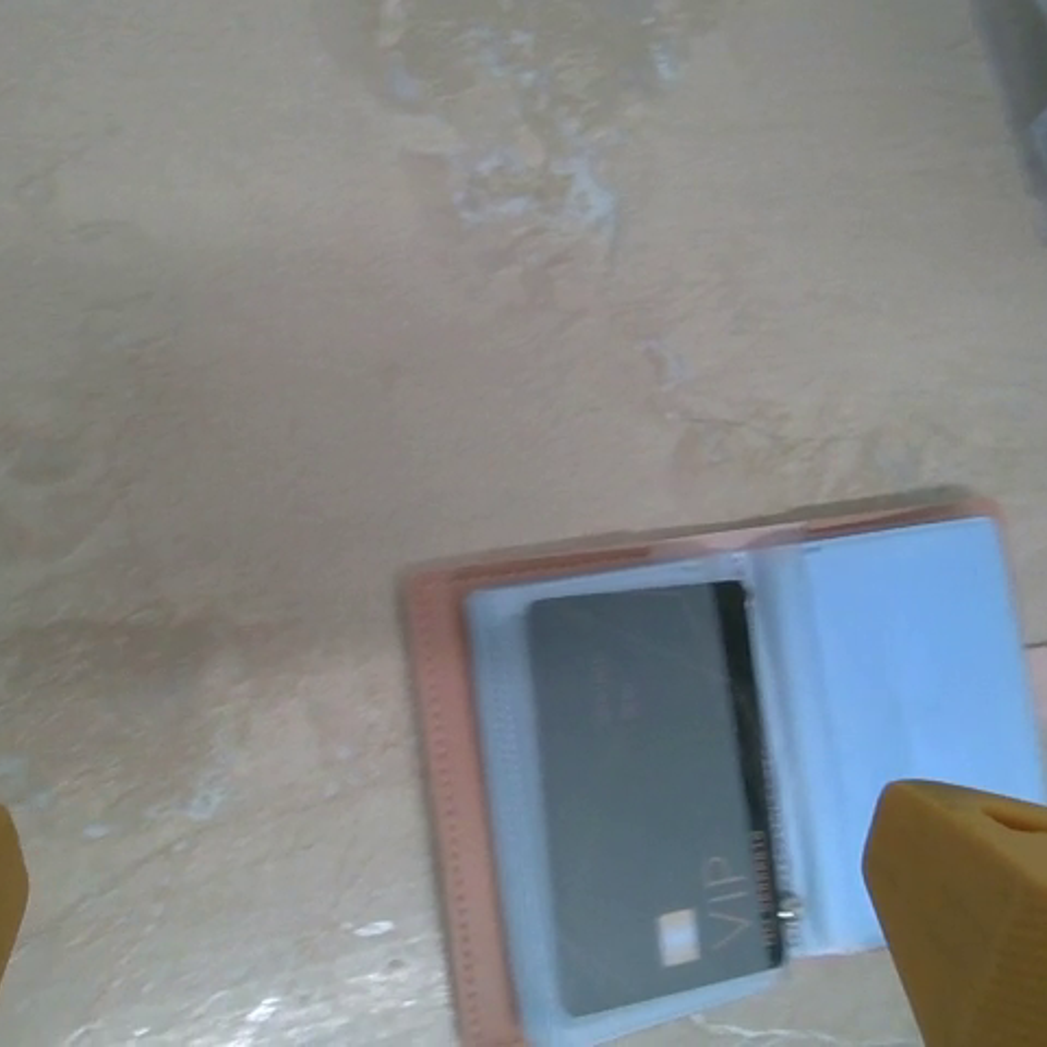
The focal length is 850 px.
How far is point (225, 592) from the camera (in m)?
0.178
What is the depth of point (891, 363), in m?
0.225
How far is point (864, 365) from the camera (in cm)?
22.3
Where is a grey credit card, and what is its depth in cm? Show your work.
Location: (651, 753)
Opposite edges: (635, 592), (673, 991)
Span in the image = √((673 - 635)² + (991 - 592)²) = 401 px
Real span ≈ 8.7 cm
Distance = focal length × real span / span in the image = 850 × 8.7 / 401 = 18.4 cm
